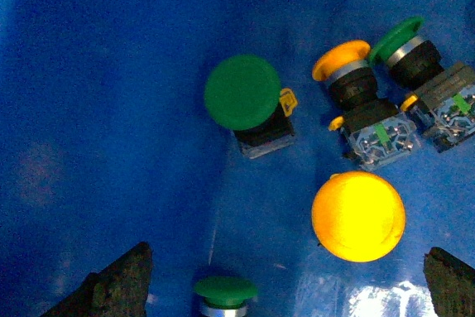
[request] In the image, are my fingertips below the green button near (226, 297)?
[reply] no
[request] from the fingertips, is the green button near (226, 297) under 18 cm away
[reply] yes
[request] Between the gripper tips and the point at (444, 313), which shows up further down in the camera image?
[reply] the point at (444, 313)
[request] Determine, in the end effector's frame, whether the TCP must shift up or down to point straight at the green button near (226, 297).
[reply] down
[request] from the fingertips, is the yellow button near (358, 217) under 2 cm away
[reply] no
